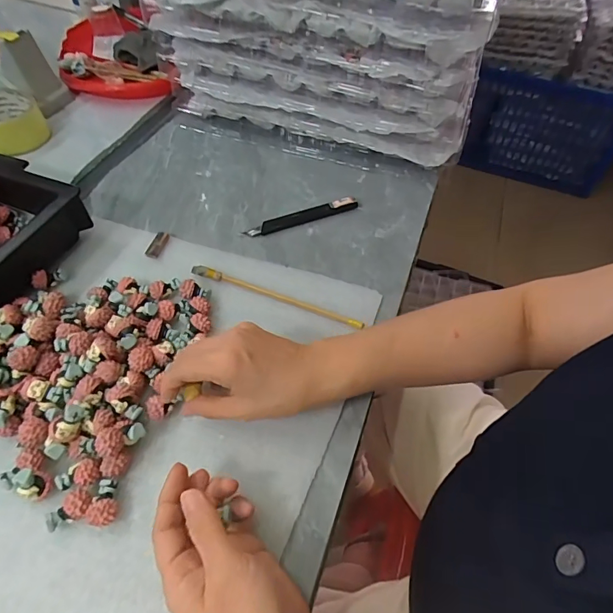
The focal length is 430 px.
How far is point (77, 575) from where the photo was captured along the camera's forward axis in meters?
0.32

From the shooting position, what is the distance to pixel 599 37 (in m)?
1.35

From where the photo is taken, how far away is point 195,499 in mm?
289

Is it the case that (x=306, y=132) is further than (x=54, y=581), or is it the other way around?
(x=306, y=132)

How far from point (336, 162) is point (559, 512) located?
18.03 inches

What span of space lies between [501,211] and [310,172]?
62.38 inches

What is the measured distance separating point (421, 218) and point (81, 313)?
1.244ft

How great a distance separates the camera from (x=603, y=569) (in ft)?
0.65

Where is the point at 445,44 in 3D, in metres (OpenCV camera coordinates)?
(0.147, -0.276, 0.417)

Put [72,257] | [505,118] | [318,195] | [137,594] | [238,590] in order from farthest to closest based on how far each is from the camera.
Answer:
[505,118] → [318,195] → [72,257] → [137,594] → [238,590]

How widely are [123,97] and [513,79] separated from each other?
1493 millimetres

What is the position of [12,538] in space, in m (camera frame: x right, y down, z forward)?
(-0.205, 0.160, 0.328)

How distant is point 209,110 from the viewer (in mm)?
590

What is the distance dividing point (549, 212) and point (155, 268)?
75.12 inches

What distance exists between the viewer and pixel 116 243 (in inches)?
18.73

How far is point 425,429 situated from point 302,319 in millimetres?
261

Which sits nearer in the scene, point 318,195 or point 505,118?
point 318,195

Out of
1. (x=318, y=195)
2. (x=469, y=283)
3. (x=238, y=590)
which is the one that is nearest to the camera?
(x=238, y=590)

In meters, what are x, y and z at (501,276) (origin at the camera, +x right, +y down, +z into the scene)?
(0.925, -0.150, 1.964)

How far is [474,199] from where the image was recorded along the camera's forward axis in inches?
71.51

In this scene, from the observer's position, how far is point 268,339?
333 mm

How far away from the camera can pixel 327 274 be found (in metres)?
0.46

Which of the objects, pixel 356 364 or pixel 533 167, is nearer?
pixel 356 364
